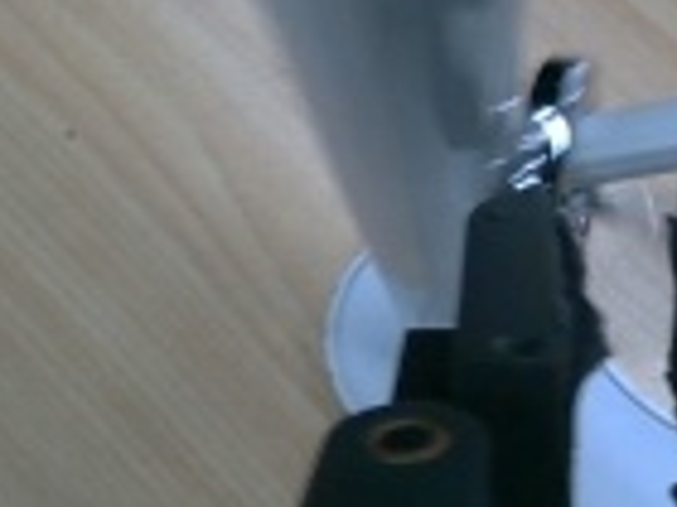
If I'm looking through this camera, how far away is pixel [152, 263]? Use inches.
Close to 10.6 inches.
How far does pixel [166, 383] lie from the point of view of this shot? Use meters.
Around 0.261 meters.
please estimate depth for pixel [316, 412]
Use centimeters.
Around 25.5 centimeters.
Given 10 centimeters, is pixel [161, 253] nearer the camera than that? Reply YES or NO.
NO
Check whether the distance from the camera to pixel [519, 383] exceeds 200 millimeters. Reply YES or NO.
NO
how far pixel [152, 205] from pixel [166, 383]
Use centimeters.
They're about 4.5 centimeters apart.
